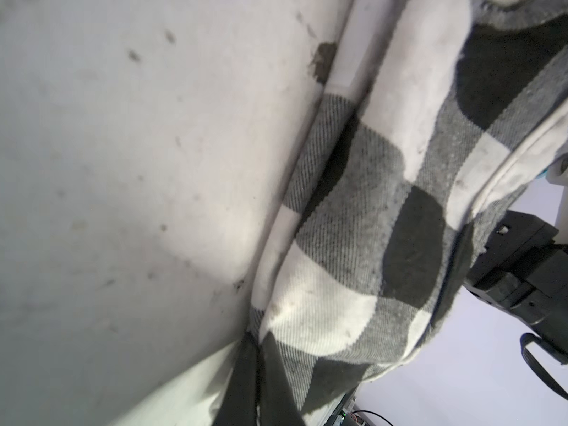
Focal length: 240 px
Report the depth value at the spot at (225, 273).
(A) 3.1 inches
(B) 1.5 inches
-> A
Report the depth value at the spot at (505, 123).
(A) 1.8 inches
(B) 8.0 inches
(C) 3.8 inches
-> C
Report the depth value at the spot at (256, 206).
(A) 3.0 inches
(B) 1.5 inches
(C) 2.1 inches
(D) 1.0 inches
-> A
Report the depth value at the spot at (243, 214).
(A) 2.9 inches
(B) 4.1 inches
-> A
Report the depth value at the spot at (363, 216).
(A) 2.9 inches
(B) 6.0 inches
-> A
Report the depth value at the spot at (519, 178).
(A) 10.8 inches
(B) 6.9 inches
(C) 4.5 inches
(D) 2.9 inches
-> C
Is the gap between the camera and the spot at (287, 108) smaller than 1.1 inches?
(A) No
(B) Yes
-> A
